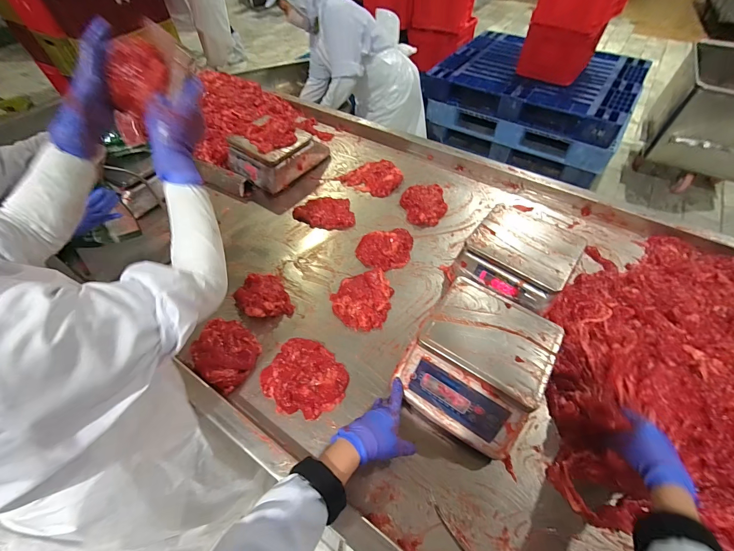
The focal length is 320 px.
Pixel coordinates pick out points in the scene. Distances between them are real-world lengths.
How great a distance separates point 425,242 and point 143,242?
2.533 feet

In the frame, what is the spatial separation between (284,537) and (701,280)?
3.241 ft

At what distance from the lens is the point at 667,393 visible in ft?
1.840

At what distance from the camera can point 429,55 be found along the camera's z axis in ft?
7.460

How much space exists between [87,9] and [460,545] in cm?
258.4

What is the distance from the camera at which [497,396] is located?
20.16 inches

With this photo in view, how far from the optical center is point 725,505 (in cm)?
50.9

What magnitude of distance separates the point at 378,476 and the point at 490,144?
7.180 feet

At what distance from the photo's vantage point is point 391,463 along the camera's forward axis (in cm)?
56.1

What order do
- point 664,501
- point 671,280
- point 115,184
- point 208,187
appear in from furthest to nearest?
point 208,187, point 115,184, point 671,280, point 664,501

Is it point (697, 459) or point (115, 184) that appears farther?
point (115, 184)

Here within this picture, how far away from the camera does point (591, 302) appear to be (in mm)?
726

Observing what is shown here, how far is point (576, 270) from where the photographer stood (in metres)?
0.823

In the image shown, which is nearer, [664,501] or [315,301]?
[664,501]

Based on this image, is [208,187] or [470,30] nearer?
[208,187]

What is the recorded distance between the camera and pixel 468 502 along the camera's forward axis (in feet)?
1.731

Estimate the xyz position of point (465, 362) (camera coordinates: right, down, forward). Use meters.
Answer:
(0.162, 0.143, 0.523)

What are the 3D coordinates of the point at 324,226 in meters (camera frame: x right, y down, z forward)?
(-0.123, -0.141, 0.923)

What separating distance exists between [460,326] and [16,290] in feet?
1.897

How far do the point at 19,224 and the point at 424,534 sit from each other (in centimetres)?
81.4

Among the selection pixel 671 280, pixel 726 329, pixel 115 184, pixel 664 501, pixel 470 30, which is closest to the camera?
pixel 664 501

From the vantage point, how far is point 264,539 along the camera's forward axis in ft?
1.086

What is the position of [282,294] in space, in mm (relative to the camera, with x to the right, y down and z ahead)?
(-199, 46, 747)
